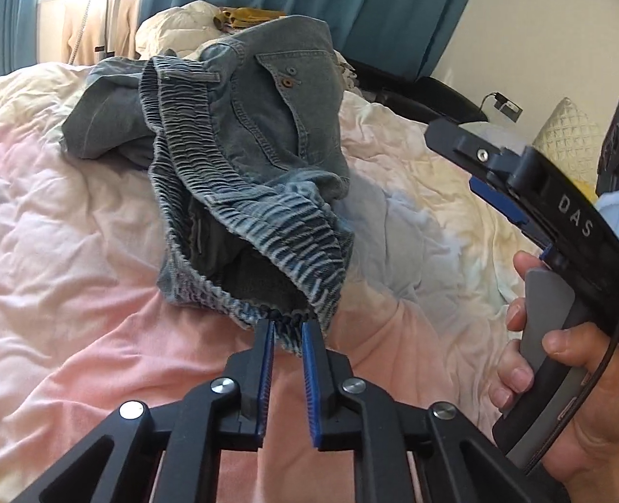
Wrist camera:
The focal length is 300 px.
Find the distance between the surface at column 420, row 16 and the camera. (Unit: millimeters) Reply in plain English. I'd estimate 1301 mm.
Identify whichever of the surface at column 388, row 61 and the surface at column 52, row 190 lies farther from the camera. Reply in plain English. My answer is the surface at column 388, row 61.
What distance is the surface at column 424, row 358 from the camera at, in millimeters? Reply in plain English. I'd say 254 mm.
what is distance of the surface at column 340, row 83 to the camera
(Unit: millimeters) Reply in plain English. It's roughly 354 mm from the lens.
